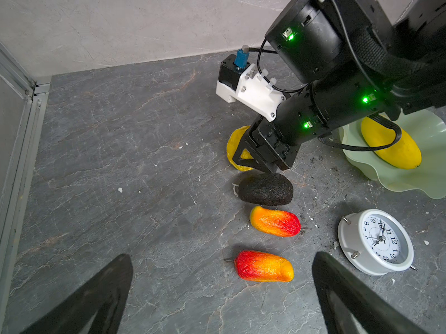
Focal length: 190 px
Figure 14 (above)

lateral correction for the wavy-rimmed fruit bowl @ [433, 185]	36.1 centimeters to the right
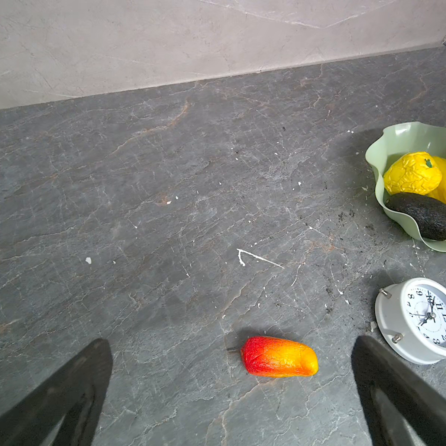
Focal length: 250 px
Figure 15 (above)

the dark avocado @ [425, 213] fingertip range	38.4 centimeters
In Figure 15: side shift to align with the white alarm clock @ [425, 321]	22.2 centimeters to the right
